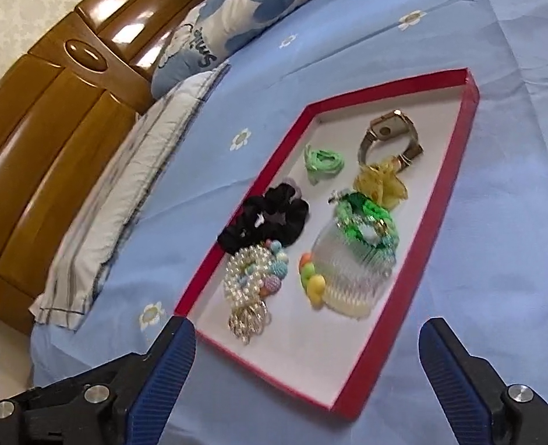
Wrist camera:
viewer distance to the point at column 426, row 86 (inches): 11.7
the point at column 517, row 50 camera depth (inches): 9.8
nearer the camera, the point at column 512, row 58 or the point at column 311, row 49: point at column 512, row 58
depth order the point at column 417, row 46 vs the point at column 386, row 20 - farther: point at column 386, row 20
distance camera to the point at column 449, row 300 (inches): 7.2
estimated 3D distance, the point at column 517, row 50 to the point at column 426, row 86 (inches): 4.0
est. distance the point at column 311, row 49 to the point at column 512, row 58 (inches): 15.5
